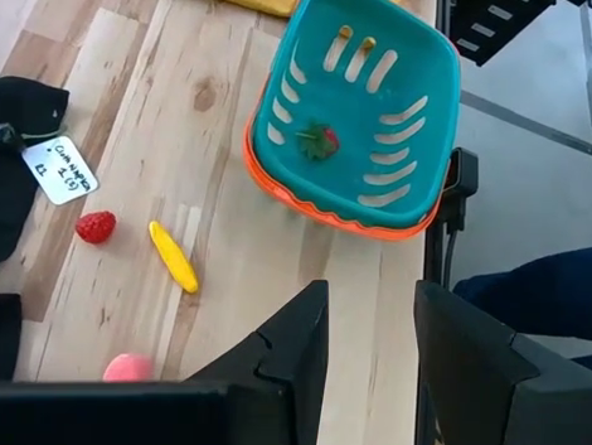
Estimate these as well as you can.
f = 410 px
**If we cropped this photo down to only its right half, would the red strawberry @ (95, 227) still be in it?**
No

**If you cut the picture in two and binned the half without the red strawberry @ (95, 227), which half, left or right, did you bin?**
Right

